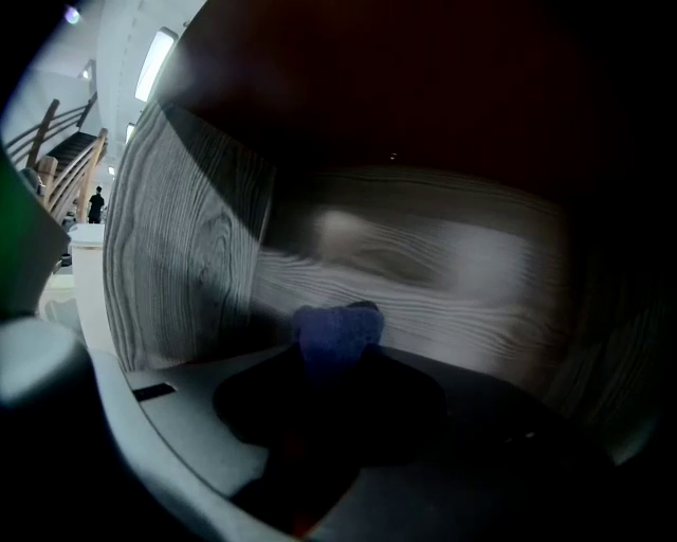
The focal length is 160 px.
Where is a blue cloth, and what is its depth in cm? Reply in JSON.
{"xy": [340, 323], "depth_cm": 7.5}
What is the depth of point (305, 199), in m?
0.147
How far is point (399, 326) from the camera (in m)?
0.110
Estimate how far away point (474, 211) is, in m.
0.088
